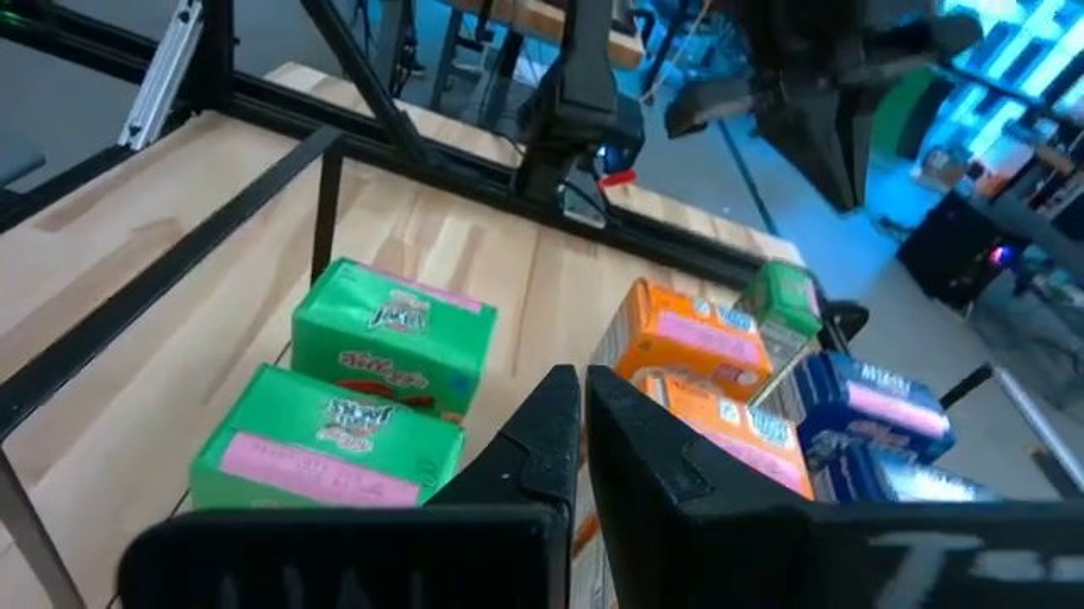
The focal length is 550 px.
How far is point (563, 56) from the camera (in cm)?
53.5
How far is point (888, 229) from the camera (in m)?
3.695
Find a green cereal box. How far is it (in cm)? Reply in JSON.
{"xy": [393, 335], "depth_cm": 20.6}
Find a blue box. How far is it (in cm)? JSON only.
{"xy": [856, 403], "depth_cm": 27.3}
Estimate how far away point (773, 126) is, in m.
0.339
